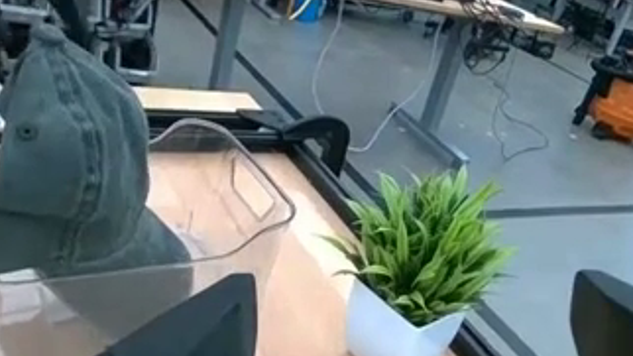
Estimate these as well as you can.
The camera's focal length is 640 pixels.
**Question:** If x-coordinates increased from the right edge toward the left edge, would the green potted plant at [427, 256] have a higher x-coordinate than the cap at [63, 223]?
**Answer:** No.

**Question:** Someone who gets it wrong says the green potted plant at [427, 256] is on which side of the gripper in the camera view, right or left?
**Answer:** Left.

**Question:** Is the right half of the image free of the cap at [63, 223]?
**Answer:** Yes.

